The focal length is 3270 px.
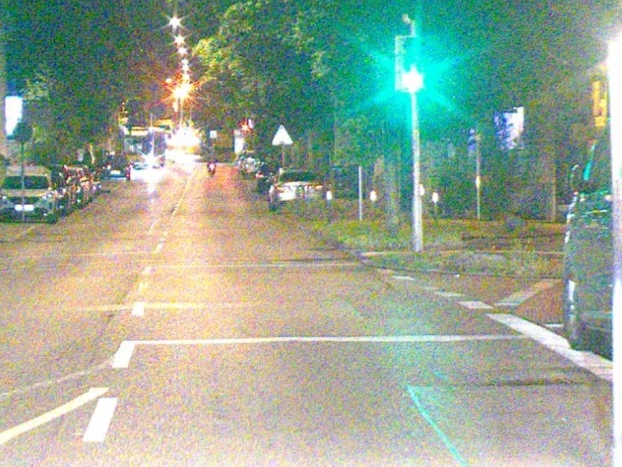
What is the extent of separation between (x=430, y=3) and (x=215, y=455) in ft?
133

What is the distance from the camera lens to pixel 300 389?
70.5ft

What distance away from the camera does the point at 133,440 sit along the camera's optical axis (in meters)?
17.8

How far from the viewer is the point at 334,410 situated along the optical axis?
65.6ft

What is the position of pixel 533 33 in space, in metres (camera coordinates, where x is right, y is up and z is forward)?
(4.04, 3.60, 59.56)

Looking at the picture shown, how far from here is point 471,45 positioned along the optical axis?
60.5m

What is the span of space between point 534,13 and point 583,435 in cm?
4156

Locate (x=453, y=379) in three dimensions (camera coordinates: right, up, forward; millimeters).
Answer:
(974, -989, 22439)

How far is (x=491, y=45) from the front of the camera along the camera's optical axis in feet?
201

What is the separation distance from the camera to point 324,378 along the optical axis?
74.0ft

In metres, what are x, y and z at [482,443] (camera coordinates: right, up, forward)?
(0.91, -1.11, 17.44)

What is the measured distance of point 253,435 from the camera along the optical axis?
59.7 feet

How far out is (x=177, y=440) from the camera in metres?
17.9

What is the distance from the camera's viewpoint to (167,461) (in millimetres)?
16683
